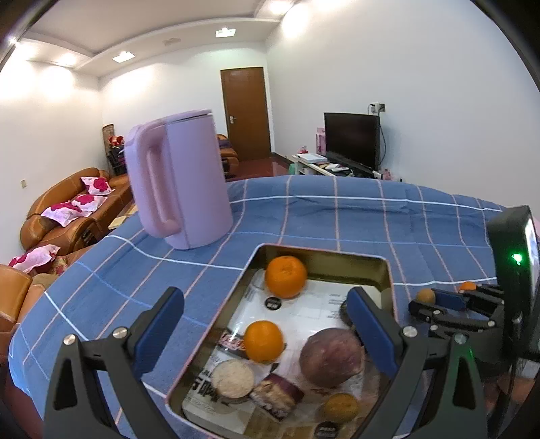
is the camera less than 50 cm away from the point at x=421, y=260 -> Yes.
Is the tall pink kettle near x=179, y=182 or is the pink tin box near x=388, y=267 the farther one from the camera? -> The tall pink kettle.
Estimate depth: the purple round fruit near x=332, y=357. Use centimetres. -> 12 cm.
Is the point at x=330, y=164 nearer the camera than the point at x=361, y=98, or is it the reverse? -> The point at x=361, y=98.
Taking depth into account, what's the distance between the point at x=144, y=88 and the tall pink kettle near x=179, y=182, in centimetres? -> 437 cm.
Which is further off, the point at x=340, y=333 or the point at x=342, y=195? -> The point at x=342, y=195.
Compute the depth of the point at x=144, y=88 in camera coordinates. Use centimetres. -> 283 cm.
